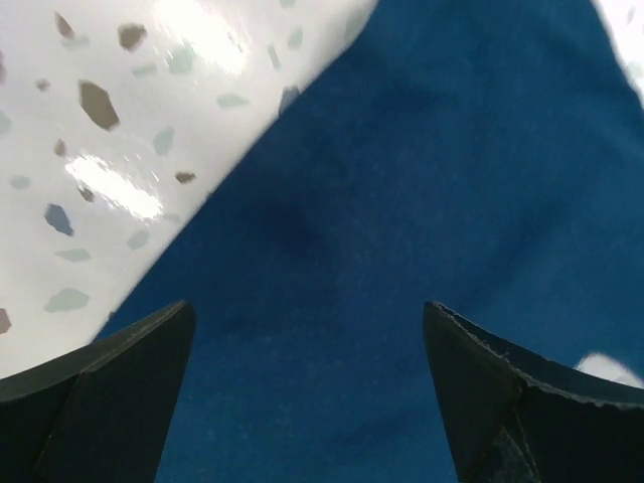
The distance between the lens and pixel column 108, row 358 is 9.0 centimetres.
The depth gap between pixel column 149, row 359 and the farther pixel column 428, row 40 is 8.3 centimetres.
The distance from pixel column 309, row 145 to pixel column 108, row 358 is 13.3 centimetres.
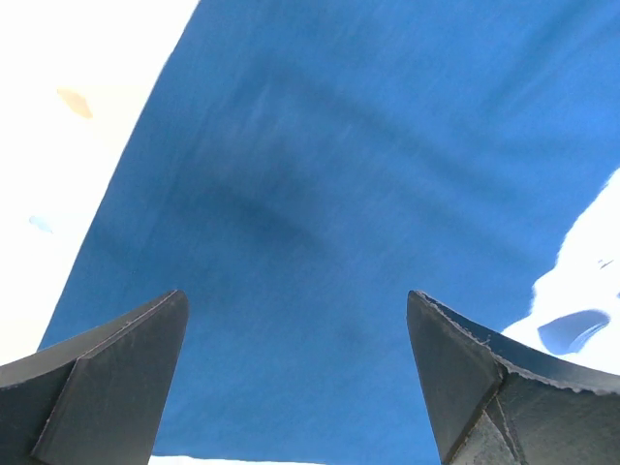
The distance between the lens and pixel column 83, row 191 is 16.4 centimetres.
The depth gap between pixel column 521, row 354 and the farther pixel column 496, row 293 is 16.9 centimetres.
The distance from pixel column 496, row 293 to pixel column 604, row 162 is 11.1 centimetres.
